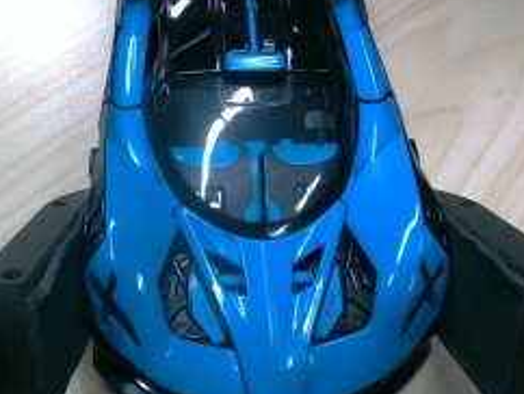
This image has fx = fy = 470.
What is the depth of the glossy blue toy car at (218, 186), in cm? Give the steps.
Real size ≈ 5.9 cm
Edge pixels: (92, 186), (427, 186)
Size in pixels = 427 - 92 = 335 px
Depth = focal length × real size / size in pixels = 470 × 5.9 / 335 = 8.3 cm
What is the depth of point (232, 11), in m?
0.089
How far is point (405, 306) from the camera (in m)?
0.075
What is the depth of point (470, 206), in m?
0.084
